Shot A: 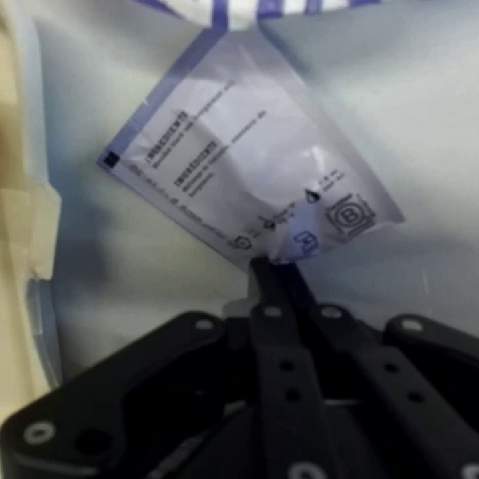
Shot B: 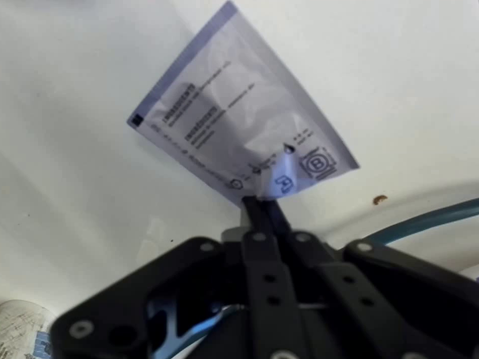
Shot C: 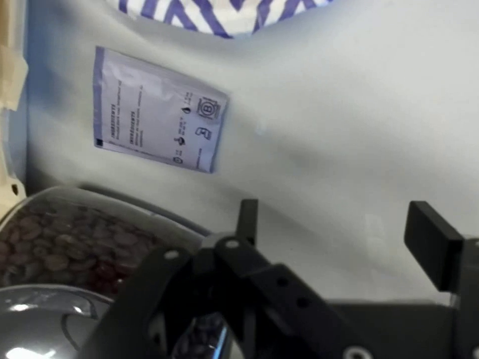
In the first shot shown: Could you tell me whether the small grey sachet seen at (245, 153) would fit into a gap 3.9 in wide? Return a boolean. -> True
